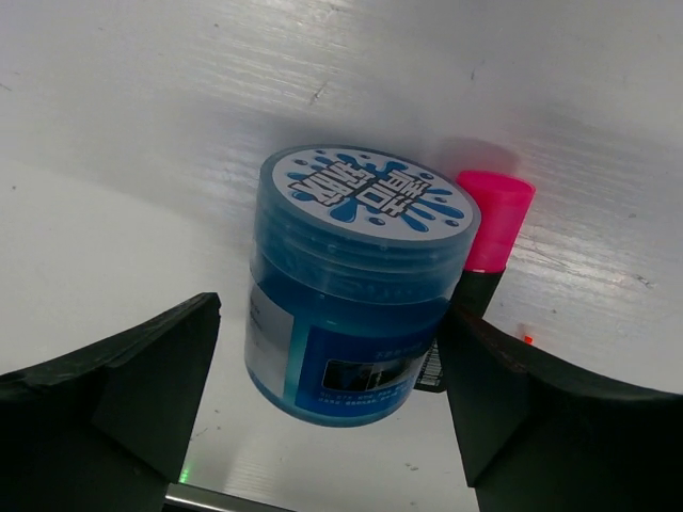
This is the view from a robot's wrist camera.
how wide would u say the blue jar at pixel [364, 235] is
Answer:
2.2 in
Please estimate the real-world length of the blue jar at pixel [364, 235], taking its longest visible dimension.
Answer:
3.5 in
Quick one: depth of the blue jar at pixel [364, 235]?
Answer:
3.9 in
